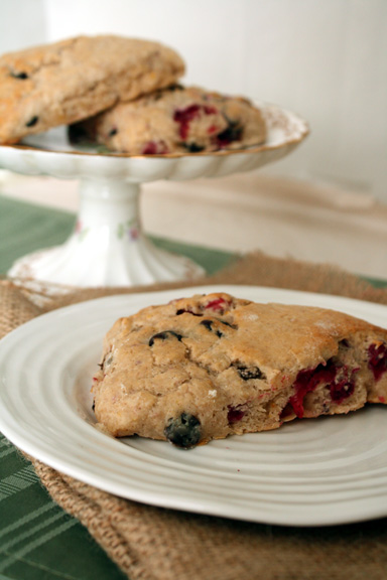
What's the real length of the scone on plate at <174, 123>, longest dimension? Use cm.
Maybe 9.9 centimeters.
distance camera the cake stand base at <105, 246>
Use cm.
That's 56.8 centimeters.
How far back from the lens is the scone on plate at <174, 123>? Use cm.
Looks like 52.5 centimeters.
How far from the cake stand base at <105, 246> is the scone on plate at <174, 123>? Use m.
Roughly 0.084 meters.
